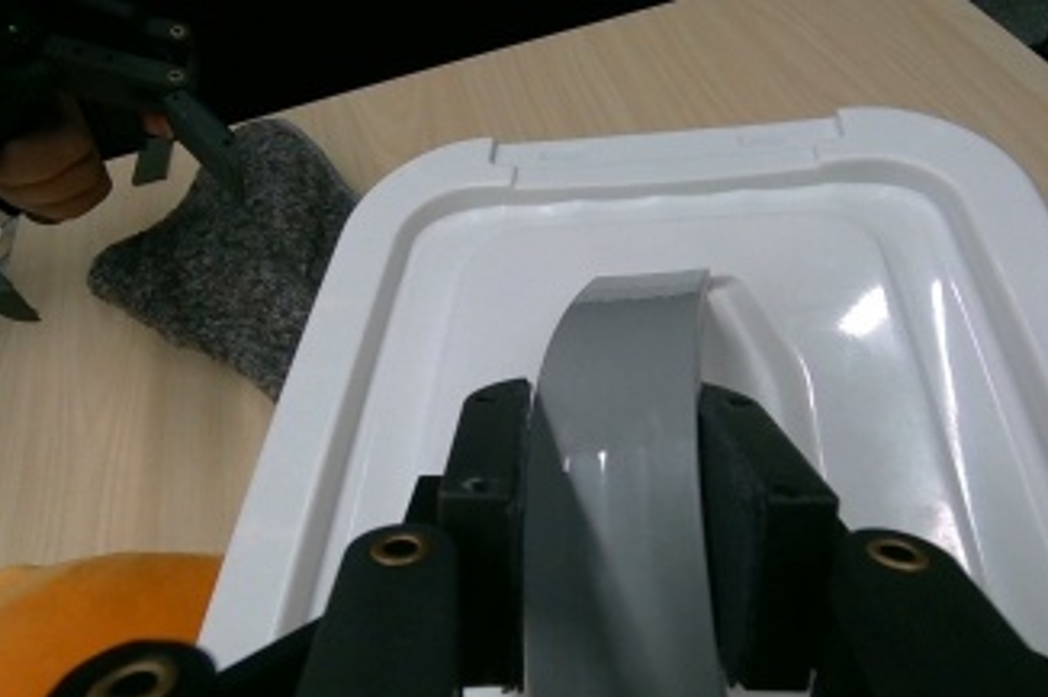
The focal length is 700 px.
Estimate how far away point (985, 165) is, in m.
0.174
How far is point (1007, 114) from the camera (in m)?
0.366
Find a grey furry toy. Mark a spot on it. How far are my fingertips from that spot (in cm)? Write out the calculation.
Where the fingertips would meet: at (592, 426), depth ≈ 11.2 cm
Grey furry toy: at (216, 277), depth ≈ 32.5 cm
Forward = object depth - fingertip depth = 32.5 - 11.2 = 21.3 cm
Right of the fingertips ≈ -15.8 cm
Down from the fingertips ≈ -5.7 cm
Distance = √(forward² + right² + down²) = √(21.3² + (-15.8)² + (-5.7)²) = 27.1 cm
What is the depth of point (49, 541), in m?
0.302
